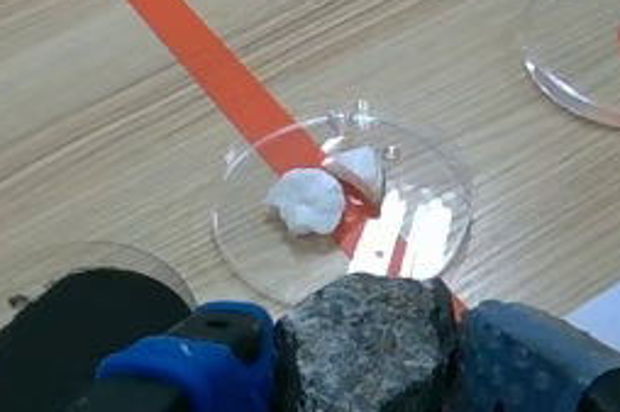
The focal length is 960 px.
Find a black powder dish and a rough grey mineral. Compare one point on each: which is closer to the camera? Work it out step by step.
Black powder dish: pixel (42, 357), depth ≈ 31.8 cm
Rough grey mineral: pixel (369, 349), depth ≈ 13.0 cm
Comparison: 13.0 < 31.8
Answer: rough grey mineral
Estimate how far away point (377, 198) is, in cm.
33.7
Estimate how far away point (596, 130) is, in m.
0.35
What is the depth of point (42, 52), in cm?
40.8
